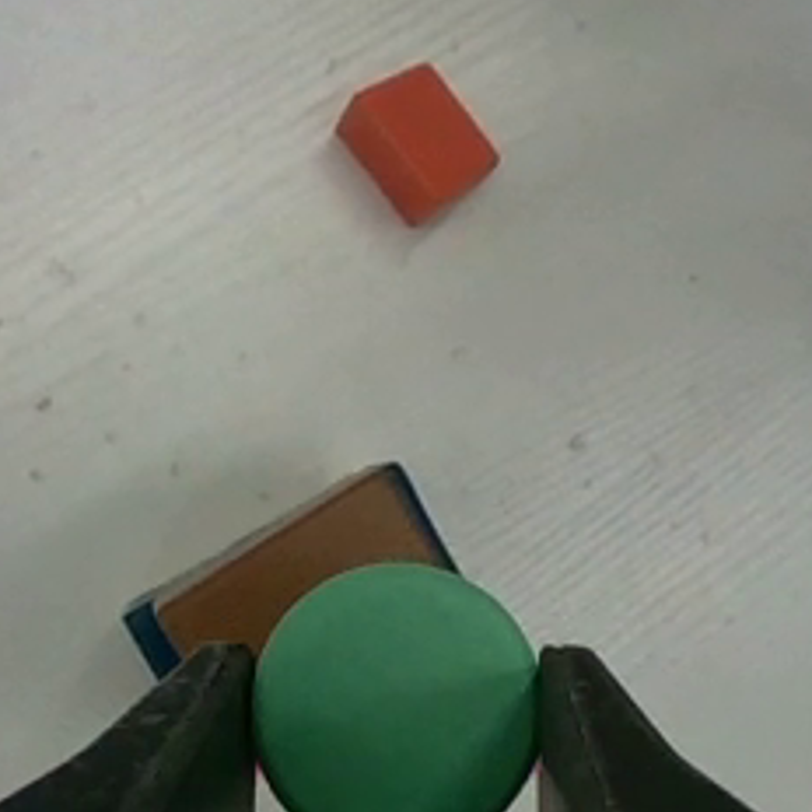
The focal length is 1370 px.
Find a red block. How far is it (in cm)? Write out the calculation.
Position in the image: (404, 127)
Edges: (374, 86), (458, 198)
Apparent size = √((458 - 374)² + (198 - 86)²) = 140 px
Physical size ≈ 3.0 cm
Depth = focal length × physical size / apparent size = 1370 × 3.0 / 140 = 29.4 cm
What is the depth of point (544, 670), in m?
0.137
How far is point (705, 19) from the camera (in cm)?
33.5
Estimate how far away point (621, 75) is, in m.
0.330
